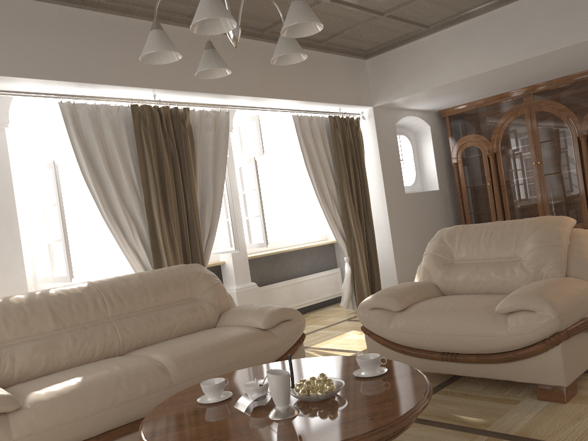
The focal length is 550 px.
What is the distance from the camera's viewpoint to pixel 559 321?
269 cm

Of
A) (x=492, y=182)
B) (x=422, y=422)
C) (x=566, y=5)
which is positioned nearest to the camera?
(x=422, y=422)

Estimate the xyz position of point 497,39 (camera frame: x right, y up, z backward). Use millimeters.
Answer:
(1974, 1754, -5310)

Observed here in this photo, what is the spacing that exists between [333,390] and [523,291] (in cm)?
137

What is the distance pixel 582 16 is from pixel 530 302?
10.6ft

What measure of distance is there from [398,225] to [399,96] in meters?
1.51

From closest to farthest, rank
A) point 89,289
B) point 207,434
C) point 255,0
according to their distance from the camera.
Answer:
point 207,434 → point 89,289 → point 255,0

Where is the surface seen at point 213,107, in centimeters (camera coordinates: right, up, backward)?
(-73, 103, -500)

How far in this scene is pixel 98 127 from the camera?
4.24 meters

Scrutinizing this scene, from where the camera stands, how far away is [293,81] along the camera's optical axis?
5.52 metres

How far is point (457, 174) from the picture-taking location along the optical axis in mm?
7295

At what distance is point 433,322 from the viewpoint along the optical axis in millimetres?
3181

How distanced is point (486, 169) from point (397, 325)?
4.29 metres

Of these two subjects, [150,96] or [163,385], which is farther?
[150,96]

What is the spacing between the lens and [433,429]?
2.64m

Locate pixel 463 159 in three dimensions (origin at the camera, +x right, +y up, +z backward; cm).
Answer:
(224, 80, -723)

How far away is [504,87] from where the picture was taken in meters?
6.37

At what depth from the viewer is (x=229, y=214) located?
5.25m

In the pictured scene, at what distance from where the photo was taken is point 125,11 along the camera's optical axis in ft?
13.9

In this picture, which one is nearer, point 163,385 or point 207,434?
point 207,434

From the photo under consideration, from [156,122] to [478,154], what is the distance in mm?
4357

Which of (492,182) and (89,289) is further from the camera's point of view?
(492,182)

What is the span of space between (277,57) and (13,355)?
6.67 feet
